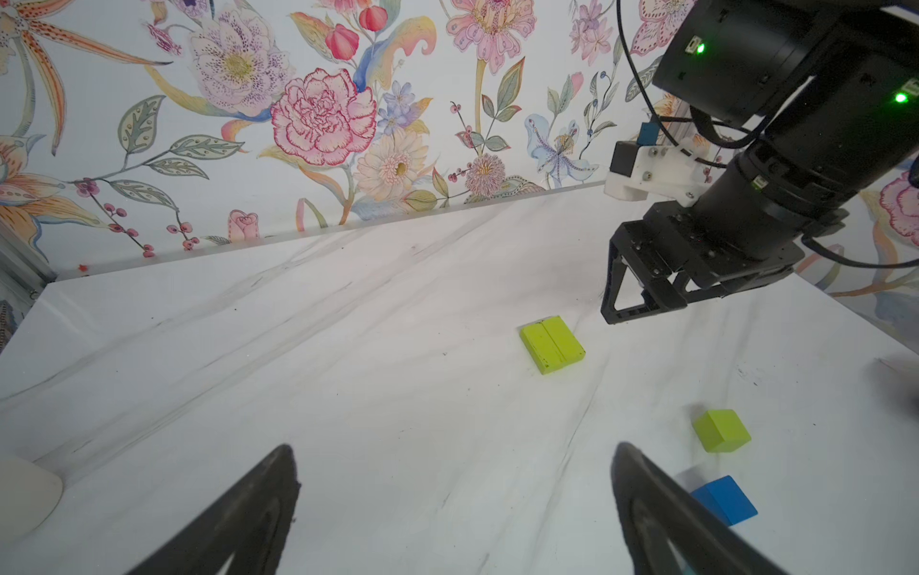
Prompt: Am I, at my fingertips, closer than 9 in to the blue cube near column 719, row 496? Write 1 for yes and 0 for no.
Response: 0

